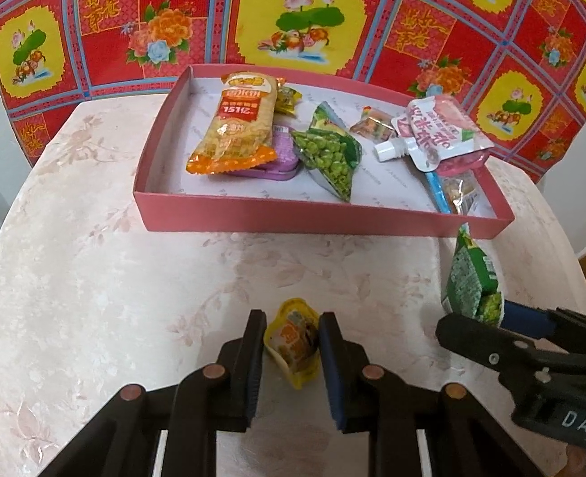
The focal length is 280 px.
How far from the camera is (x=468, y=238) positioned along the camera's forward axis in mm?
140

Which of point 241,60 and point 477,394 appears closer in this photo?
point 477,394

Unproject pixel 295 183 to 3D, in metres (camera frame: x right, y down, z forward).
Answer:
(0.002, -0.038, 0.185)

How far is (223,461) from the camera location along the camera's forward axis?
0.289 ft

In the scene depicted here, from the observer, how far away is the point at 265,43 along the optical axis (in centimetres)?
20.8

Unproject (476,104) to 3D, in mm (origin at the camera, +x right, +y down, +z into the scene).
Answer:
(231, -171, 260)

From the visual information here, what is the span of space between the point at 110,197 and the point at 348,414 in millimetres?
177

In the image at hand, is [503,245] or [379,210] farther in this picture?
[503,245]

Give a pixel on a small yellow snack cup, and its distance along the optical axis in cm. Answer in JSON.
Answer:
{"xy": [294, 346], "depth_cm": 10.3}

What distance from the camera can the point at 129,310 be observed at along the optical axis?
4.60 inches

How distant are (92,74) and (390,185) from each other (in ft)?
1.019

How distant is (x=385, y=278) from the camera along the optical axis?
159 mm

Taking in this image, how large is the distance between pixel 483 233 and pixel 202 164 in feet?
0.723

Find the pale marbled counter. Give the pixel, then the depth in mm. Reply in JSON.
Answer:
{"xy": [76, 278], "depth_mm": 117}

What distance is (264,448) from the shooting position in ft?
0.314

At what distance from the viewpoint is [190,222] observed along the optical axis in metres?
0.141

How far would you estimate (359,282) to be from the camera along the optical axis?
154 millimetres

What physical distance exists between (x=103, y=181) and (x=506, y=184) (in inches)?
16.92

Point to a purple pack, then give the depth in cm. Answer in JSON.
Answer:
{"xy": [283, 157], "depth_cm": 17.2}

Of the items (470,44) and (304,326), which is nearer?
(304,326)
